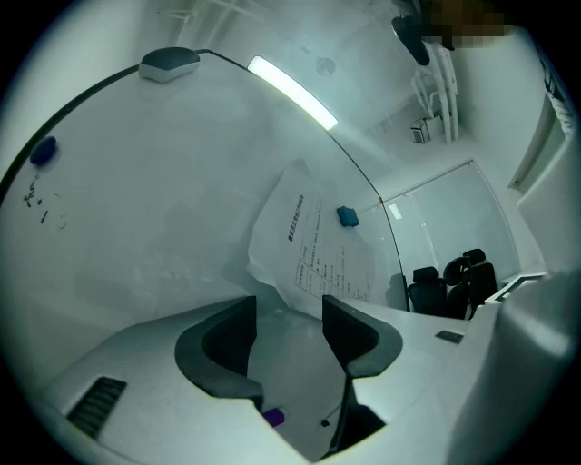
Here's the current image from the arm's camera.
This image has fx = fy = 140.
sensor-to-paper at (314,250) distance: 17.4 cm
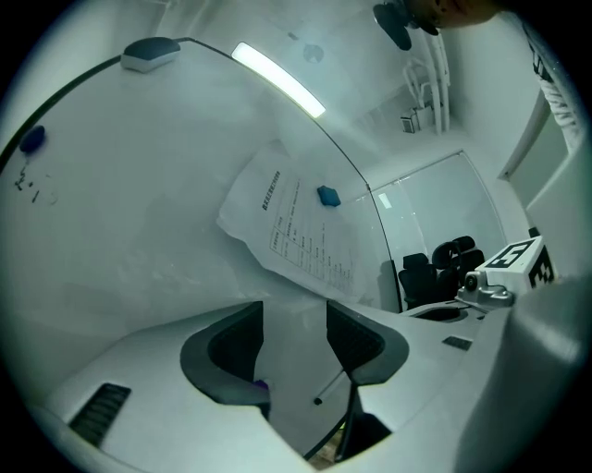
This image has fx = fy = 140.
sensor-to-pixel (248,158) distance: 16.3 cm
